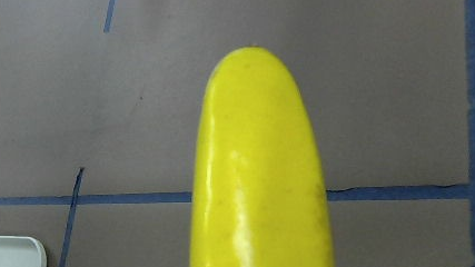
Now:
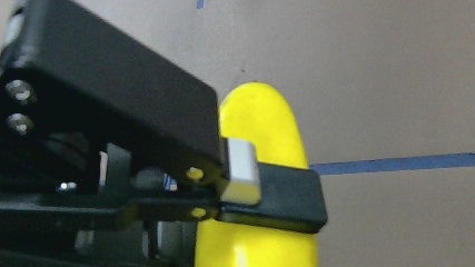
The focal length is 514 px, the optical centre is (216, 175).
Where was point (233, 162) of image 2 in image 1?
moved
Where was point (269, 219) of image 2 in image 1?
moved
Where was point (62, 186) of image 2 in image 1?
moved
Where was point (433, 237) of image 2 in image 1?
hidden
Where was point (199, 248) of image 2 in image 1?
moved
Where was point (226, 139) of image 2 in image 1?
moved
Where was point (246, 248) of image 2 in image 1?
moved
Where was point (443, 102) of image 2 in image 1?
hidden
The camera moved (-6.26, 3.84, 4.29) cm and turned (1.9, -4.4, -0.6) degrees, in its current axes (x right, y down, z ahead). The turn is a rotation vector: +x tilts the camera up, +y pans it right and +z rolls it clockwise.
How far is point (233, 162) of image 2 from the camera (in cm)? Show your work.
Match in image 1: it moved, so can't triangulate
Estimated depth ≈ 13.6 cm
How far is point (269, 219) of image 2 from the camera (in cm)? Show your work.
Match in image 1: it moved, so can't triangulate
Estimated depth ≈ 14.5 cm
